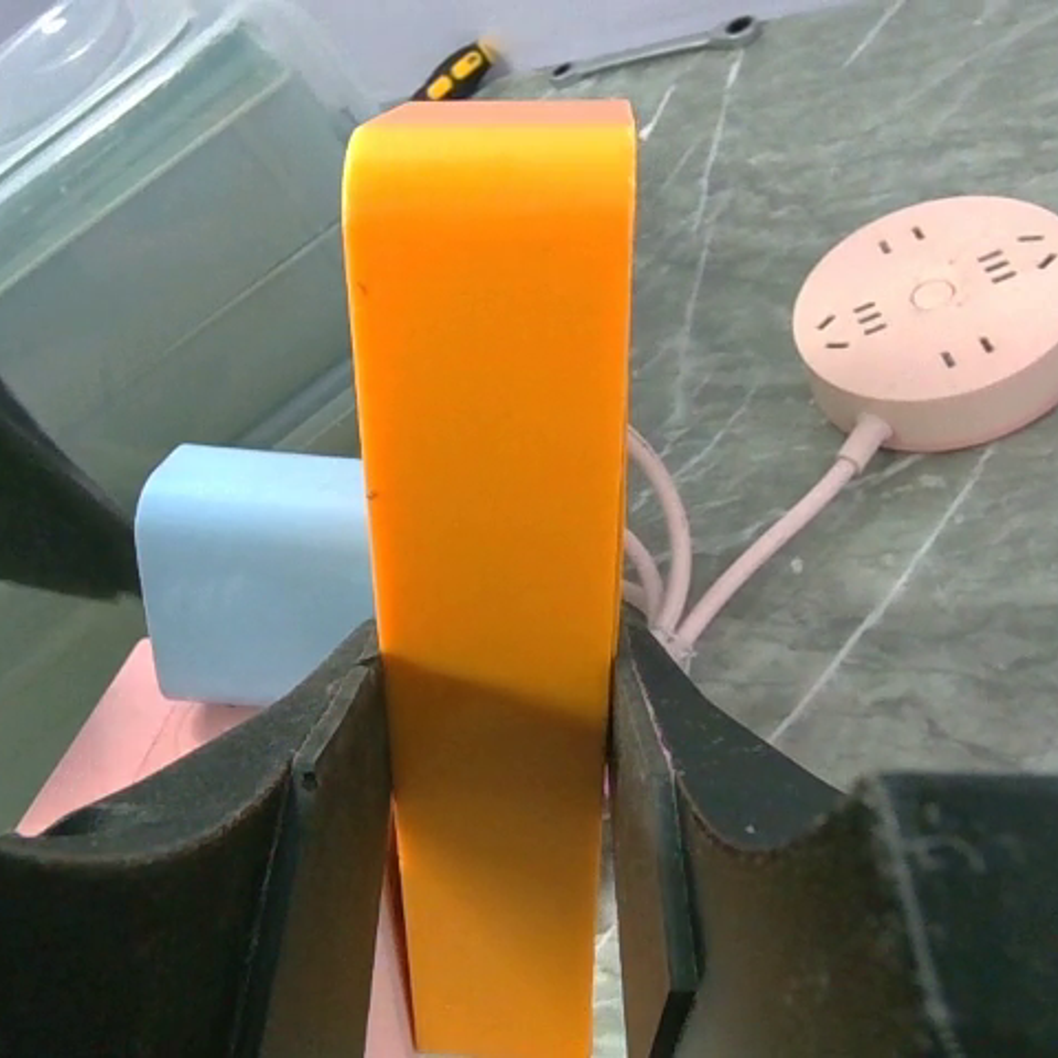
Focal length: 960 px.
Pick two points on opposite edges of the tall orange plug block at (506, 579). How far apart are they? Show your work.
Actual span ≈ 3.0 cm
Edges: (375, 579), (618, 579)
Apparent span = 618 - 375 = 243 px
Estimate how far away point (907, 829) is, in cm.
3.6
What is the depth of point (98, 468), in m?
0.311
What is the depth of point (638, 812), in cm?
10.3
